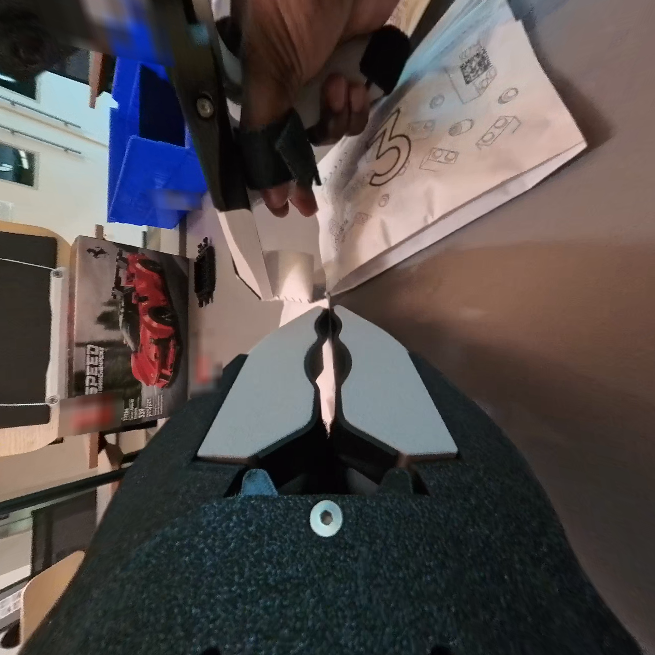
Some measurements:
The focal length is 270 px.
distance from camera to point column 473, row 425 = 7 centimetres.
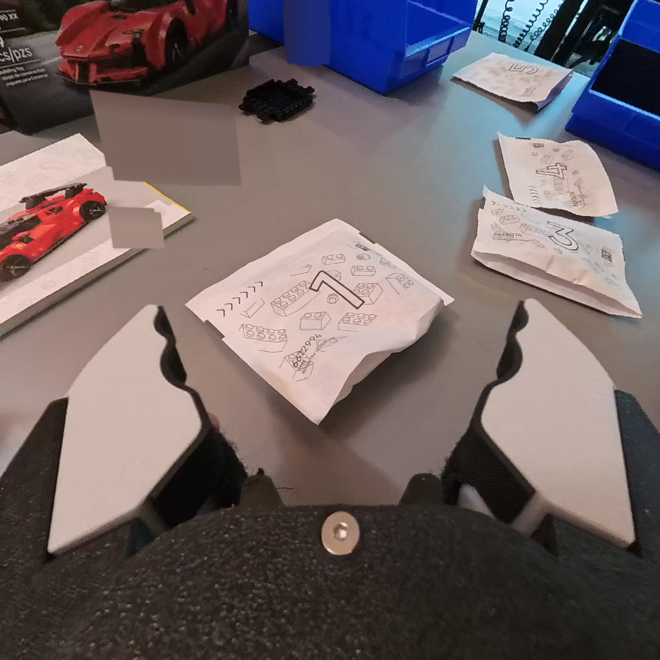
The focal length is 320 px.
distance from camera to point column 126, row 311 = 21 centimetres.
